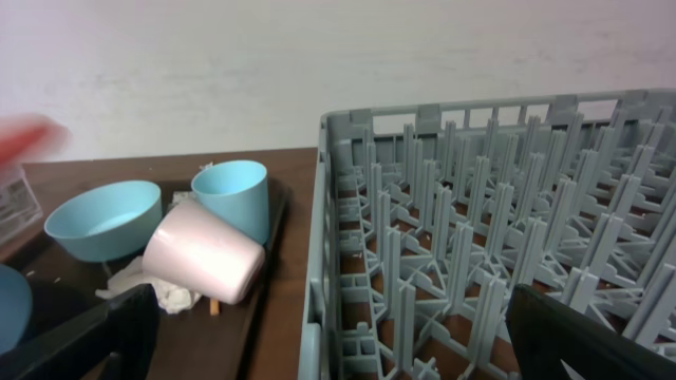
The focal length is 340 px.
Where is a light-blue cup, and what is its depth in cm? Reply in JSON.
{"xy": [116, 214], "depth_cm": 44.9}
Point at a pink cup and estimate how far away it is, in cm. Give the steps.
Location: (203, 257)
Edges: (157, 229), (251, 281)
Span in the image = √((251 − 157)² + (281 − 229)²) = 107 px
Physical span ≈ 8.8 cm
Depth = focal length × physical span ÷ span in the image = 340 × 8.8 ÷ 107 = 28.0 cm
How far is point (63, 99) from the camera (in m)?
0.606
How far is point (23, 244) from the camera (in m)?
0.413
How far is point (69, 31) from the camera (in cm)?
55.0
